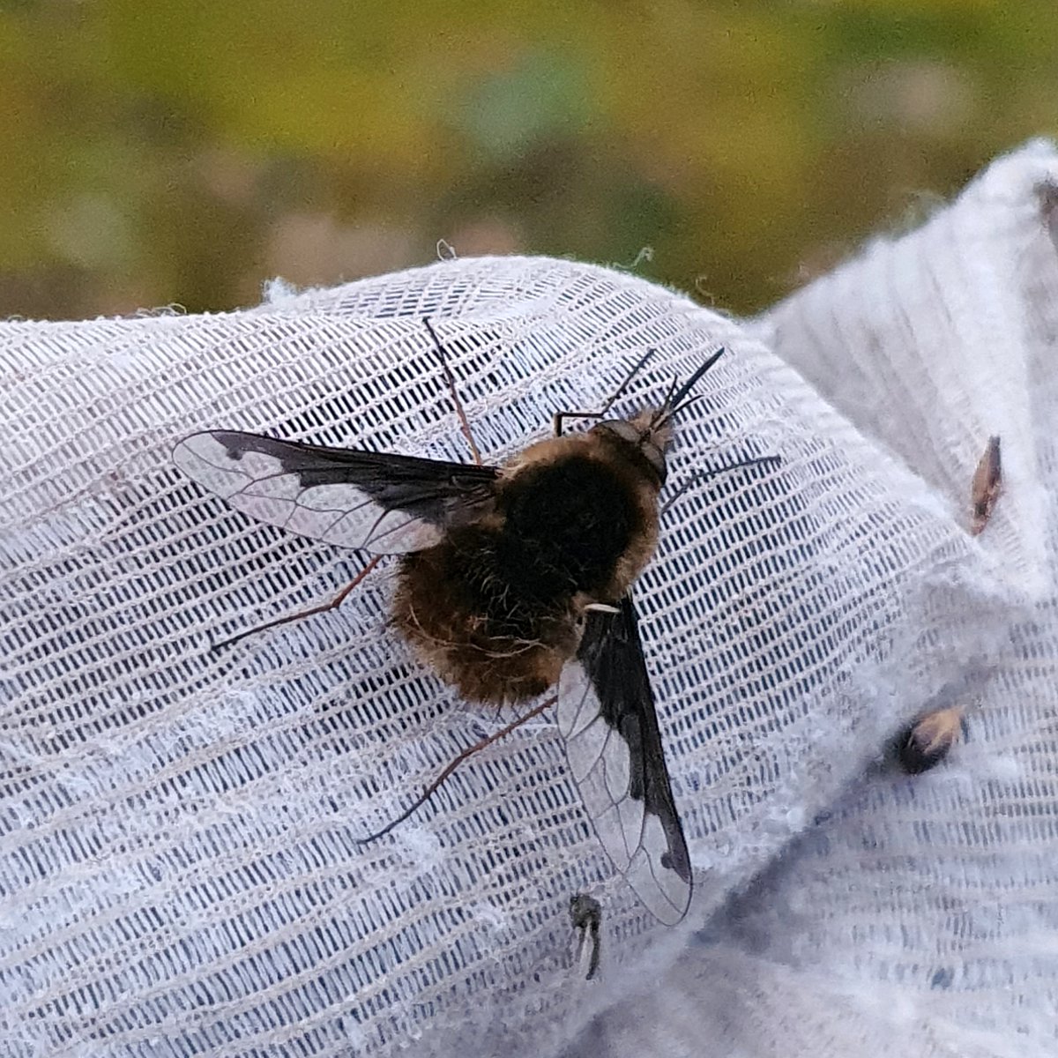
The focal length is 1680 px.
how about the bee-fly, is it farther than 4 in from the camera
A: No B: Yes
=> A
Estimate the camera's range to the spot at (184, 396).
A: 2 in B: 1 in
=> A
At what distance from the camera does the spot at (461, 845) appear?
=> 2 in.
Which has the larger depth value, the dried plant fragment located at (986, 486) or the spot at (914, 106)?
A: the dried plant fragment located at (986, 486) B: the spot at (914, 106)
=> B
